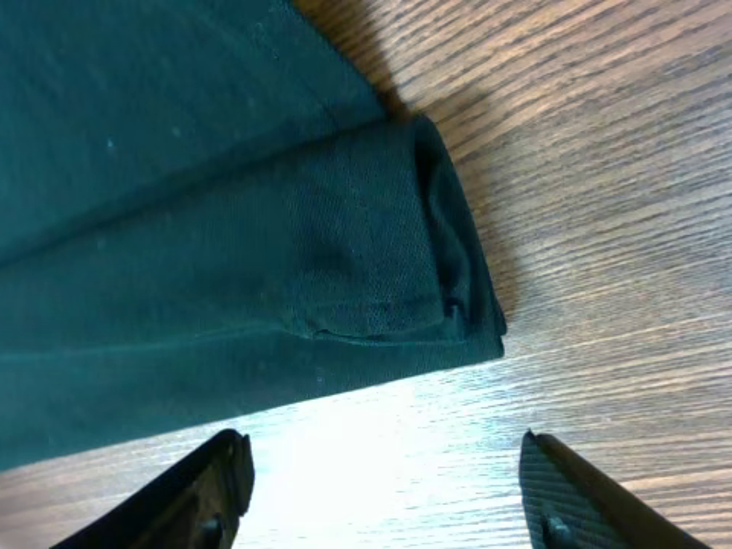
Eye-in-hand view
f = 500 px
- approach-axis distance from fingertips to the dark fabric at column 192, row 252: 3.3 in
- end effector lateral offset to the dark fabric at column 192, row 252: 2.6 in to the left
